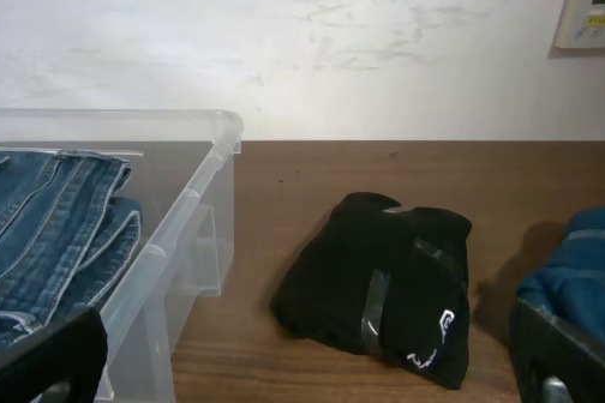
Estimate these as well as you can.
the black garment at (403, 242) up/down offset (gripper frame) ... down 4 in
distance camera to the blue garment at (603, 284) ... 10 in
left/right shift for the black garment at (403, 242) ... right 4 in
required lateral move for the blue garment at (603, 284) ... right
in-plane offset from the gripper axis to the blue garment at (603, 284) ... right 8 in; down 4 in
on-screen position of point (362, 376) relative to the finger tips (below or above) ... below
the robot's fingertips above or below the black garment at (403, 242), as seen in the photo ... below
